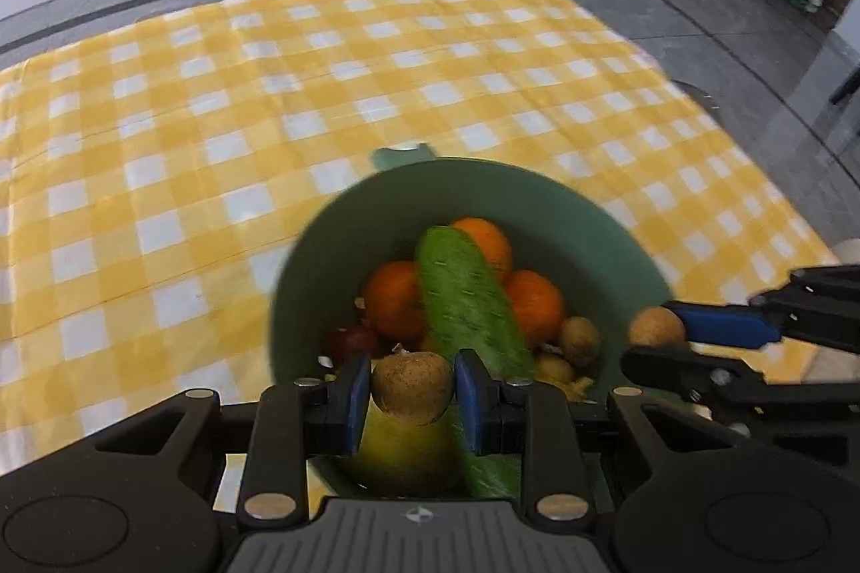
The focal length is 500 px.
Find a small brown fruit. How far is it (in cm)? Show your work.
Location: (412, 386)
Opposite edges: (412, 353), (412, 419)
Apparent size = 419 - 353 = 66 px
True size ≈ 2.0 cm
Distance from the camera = focal length × true size / apparent size = 500 × 2.0 / 66 = 15.2 cm
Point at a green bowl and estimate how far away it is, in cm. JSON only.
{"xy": [309, 279], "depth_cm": 21.7}
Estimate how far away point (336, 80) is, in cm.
40.4
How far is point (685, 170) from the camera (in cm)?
42.6
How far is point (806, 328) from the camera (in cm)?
15.2
